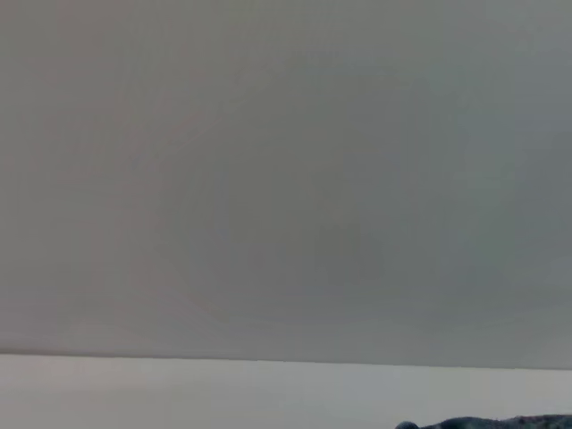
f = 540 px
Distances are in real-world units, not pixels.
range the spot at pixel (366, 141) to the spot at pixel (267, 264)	10.9cm
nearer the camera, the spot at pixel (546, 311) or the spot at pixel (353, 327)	The spot at pixel (353, 327)
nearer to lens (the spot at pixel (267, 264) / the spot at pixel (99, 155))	The spot at pixel (99, 155)
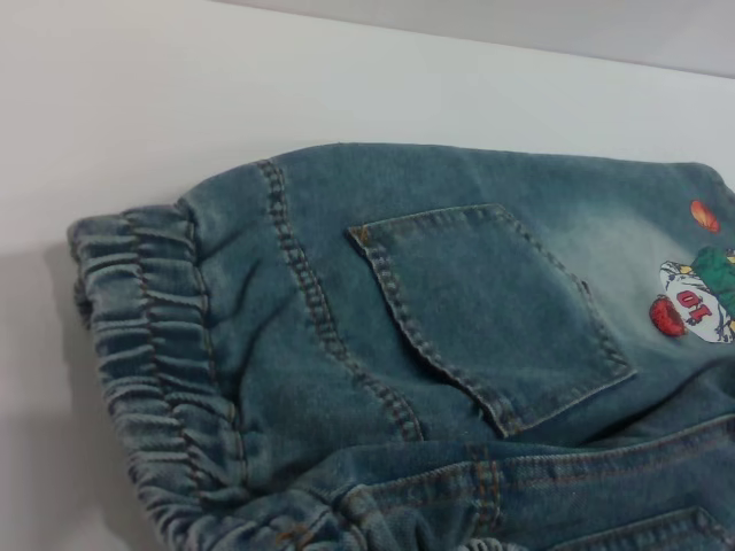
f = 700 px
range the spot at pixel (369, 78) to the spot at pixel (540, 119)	14.3cm
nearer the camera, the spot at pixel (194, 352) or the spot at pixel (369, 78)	The spot at pixel (194, 352)
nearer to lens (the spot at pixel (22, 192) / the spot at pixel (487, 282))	The spot at pixel (22, 192)
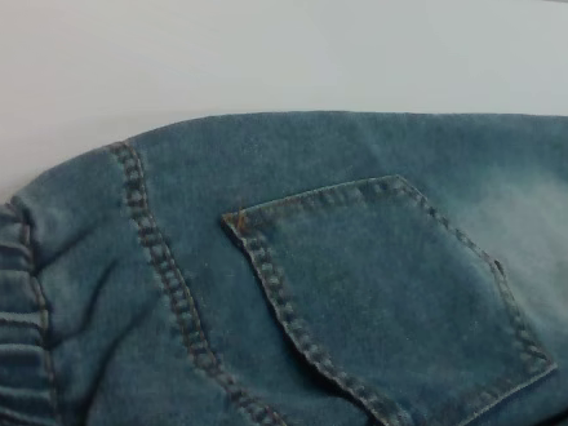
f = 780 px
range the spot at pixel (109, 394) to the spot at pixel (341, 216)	14.8cm
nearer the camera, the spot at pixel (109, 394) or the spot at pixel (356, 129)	The spot at pixel (109, 394)
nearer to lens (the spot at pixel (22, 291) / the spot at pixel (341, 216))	The spot at pixel (22, 291)
